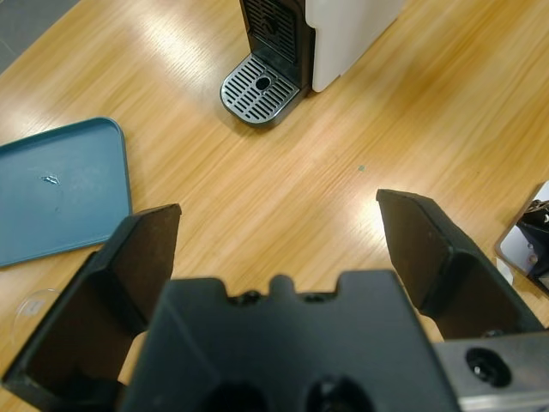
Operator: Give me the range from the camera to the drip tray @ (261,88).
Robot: Roughly 31cm
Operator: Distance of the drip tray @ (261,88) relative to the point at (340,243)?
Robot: Roughly 21cm
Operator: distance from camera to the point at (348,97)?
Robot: Roughly 33cm
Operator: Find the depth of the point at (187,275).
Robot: Roughly 30cm
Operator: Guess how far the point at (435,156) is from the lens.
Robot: Roughly 31cm
